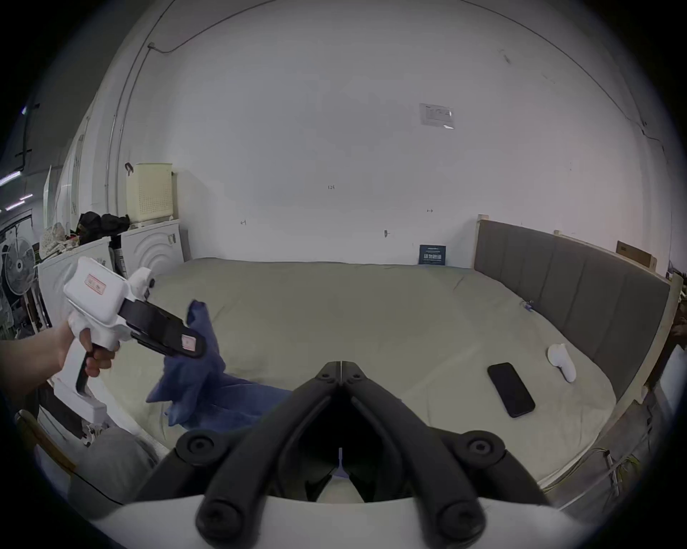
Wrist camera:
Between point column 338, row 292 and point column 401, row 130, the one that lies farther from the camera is point column 401, row 130.
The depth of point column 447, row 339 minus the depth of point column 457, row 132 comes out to -17.9 inches.
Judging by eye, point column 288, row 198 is 48.0 inches from the camera.
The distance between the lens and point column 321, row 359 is 17.4 inches.
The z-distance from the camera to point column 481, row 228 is 39.7 inches.
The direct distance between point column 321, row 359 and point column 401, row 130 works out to 50.0 inches.
